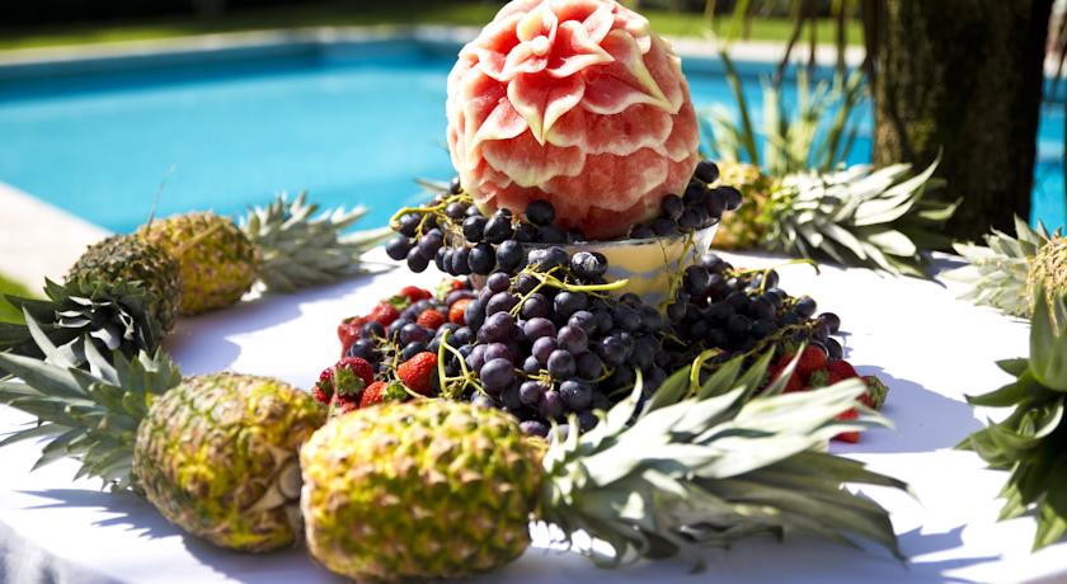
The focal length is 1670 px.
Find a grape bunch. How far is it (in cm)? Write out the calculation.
Pixel: (535, 227)
Opposite edges: (385, 248), (738, 202)
Size in pixels = √((738 − 385)² + (248 − 202)²) = 356 px
Actual size ≈ 26.2 cm
Depth = focal length × actual size / size in pixels = 1670 × 26.2 / 356 = 122.9 cm
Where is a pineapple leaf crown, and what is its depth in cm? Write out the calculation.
Pixel: (714, 467)
Opposite edges: (546, 483), (902, 483)
Size in pixels = 902 − 546 = 356 px
Actual size ≈ 20.5 cm
Depth = focal length × actual size / size in pixels = 1670 × 20.5 / 356 = 96.2 cm
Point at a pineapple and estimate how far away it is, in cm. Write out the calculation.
Pixel: (259, 249)
Opposite edges: (142, 239), (386, 234)
Size in pixels = √((386 − 142)² + (239 − 234)²) = 244 px
Actual size ≈ 22.9 cm
Depth = focal length × actual size / size in pixels = 1670 × 22.9 / 244 = 156.7 cm
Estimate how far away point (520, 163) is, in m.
1.20
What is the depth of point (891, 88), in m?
1.87
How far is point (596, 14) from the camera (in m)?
1.21
